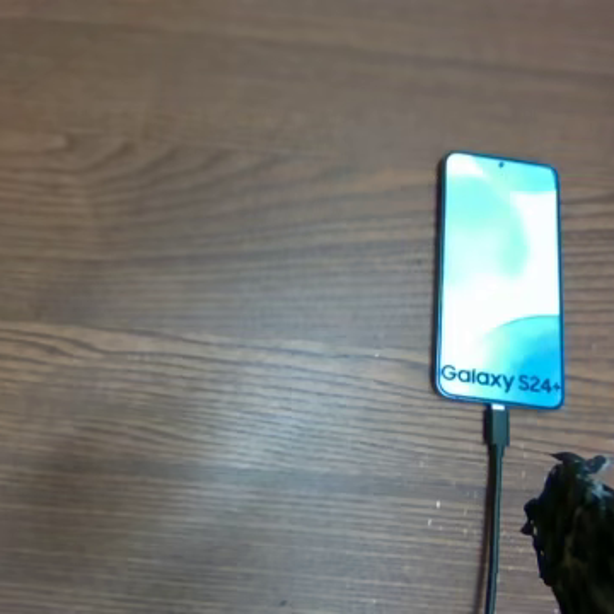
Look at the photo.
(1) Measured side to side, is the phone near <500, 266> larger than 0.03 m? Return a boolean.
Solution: true
